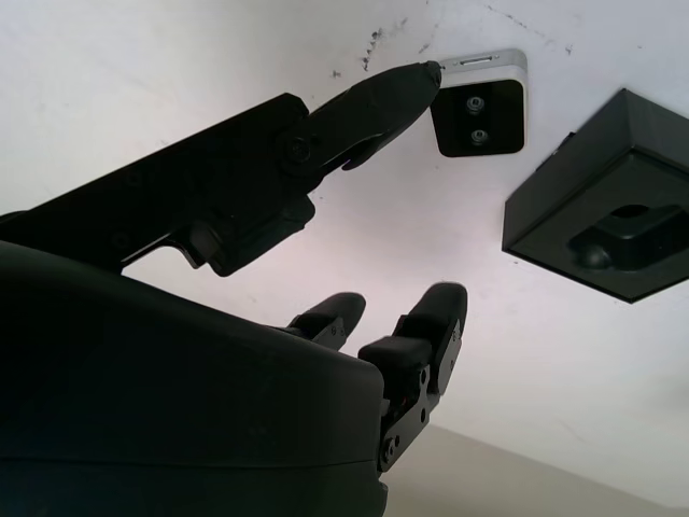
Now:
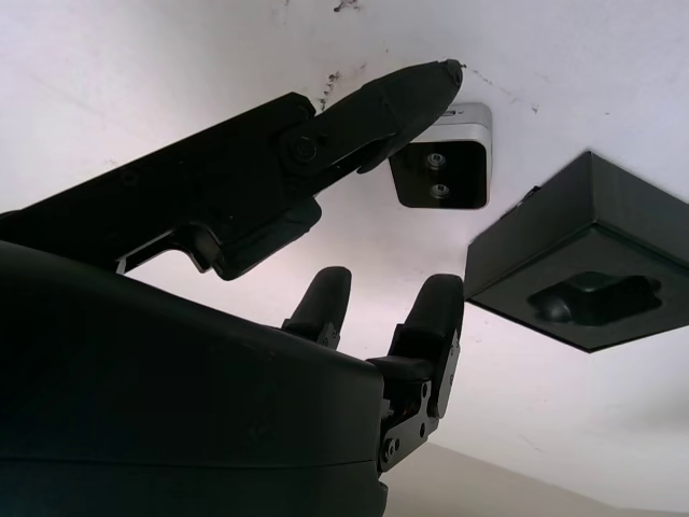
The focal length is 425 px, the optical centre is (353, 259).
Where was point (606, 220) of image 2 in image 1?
[644, 146]
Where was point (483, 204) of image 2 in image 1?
[521, 147]
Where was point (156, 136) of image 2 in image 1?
[207, 110]
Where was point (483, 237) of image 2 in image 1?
[520, 191]
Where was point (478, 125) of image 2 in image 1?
[515, 66]
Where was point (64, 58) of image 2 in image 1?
[128, 39]
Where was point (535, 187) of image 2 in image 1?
[571, 134]
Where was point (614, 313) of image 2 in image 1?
[654, 255]
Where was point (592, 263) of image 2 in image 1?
[631, 195]
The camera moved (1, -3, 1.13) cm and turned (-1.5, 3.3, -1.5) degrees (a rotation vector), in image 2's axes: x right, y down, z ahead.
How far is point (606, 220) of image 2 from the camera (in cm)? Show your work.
Same point in image 1: (644, 146)
Lens distortion: small
With the camera's turn undone = (644, 146) rotated by (1.5, -3.3, 1.5) degrees = (614, 146)
Parallax in y = 146 - 220 = -74 px
Pixels from centre = 146 - 259 = -113 px
Depth = (focal length * move down - pixels from centre * move ahead) / parallax = (425 * (-3) - (-113) * 1.13) / (-74) = (-1275 - (-127.69)) / (-74) = -1147.31 / (-74) = 15.5 cm
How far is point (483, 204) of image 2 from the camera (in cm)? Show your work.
Same point in image 1: (521, 147)
Lens distortion: small
With the camera's turn undone = (521, 147) rotated by (1.5, -3.3, 1.5) degrees = (497, 142)
Parallax in y = 142 - 204 = -62 px
Pixels from centre = 142 - 259 = -117 px
Depth = (focal length * move down - pixels from centre * move ahead) / parallax = (425 * (-3) - (-117) * 1.13) / (-62) = (-1275 - (-132.21)) / (-62) = -1142.79 / (-62) = 18.4 cm
